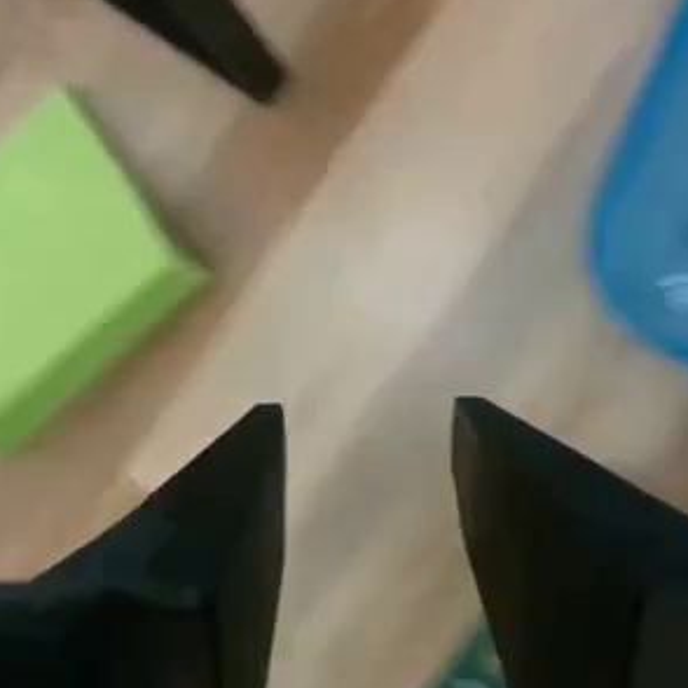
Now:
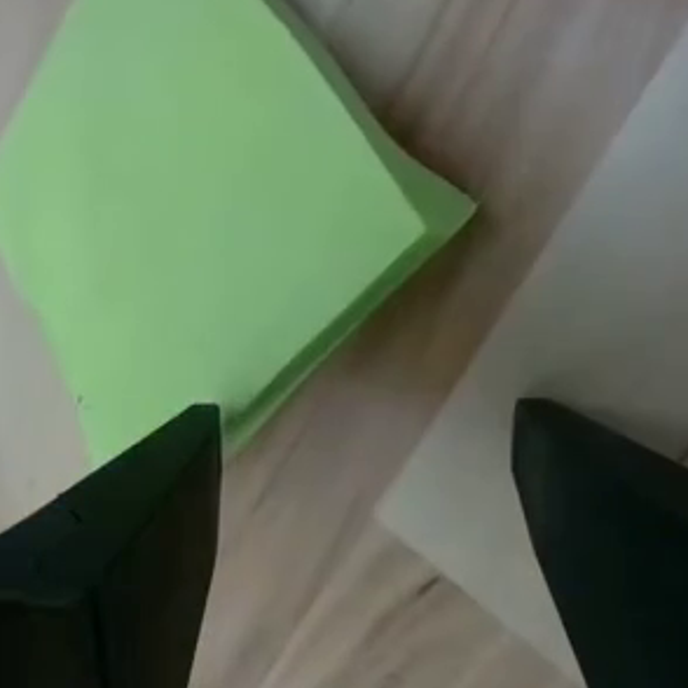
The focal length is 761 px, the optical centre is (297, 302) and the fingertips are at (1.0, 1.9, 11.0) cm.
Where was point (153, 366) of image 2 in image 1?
out of view
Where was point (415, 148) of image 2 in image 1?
[178, 239]
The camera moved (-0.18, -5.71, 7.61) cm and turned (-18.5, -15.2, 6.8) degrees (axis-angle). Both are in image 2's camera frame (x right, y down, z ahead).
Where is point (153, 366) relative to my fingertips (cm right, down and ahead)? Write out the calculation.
In image 1: out of view, so can't triangulate
Depth ≈ 13.3 cm
Right of the camera = (x - centre x) * depth / focal length = (153 - 297) * 13.3 / 761 = -2.5 cm
Down from the camera = (y - centre y) * depth / focal length = (366 - 302) * 13.3 / 761 = 1.1 cm
From the fingertips = (right, down, depth) - fingertips = (-2.5, 1.1, 13.3) - (1.0, 1.9, 11.0) = (-3.5, -0.8, 2.3) cm
Would the fingertips close on that exact spot? no
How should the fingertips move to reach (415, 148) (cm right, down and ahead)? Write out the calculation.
In image 1: (178, 239)
Lens distortion: small
Corrected for the turn = (178, 239) rotated by (18.5, 15.2, -6.8) degrees = (358, -20)
Disparity in y = -20 - 148 = -168 px
Pixels from centre = -20 - 302 = -322 px
Depth = (focal length * move down - pixels from centre * move ahead) / disparity = (761 * (-5.71) - (-322) * 7.61) / (-168) = (-4345.31 - (-2450.42)) / (-168) = -1894.89 / (-168) = 11.3 cm
Right of the camera = (x - centre x) * depth / focal length = (415 - 297) * 11.3 / 761 = 1.8 cm
Down from the camera = (y - centre y) * depth / focal length = (148 - 302) * 11.3 / 761 = -2.3 cm
From the fingertips = (right, down, depth) - fingertips = (1.8, -2.3, 11.3) - (1.0, 1.9, 11.0) = (0.8, -4.2, 0.3) cm
Would the fingertips close on that exact spot? no
